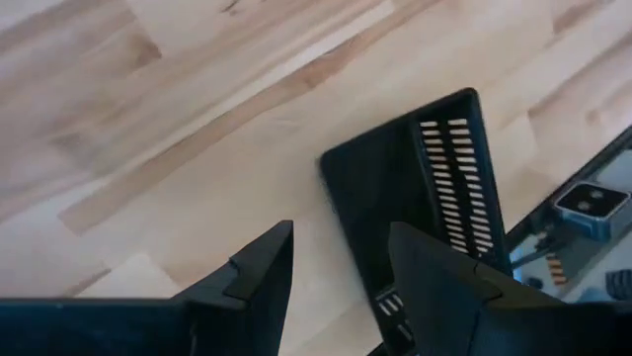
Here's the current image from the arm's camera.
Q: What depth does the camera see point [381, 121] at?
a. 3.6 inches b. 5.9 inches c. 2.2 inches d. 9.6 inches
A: d
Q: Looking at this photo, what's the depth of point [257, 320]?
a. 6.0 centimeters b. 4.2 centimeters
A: a
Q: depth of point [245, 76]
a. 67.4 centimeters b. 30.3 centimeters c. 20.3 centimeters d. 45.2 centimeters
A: c
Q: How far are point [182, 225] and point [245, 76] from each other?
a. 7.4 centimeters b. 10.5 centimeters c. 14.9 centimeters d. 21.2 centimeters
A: b
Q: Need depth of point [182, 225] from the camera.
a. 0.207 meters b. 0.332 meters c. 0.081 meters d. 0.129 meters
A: a
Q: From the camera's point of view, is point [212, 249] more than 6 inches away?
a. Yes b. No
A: a
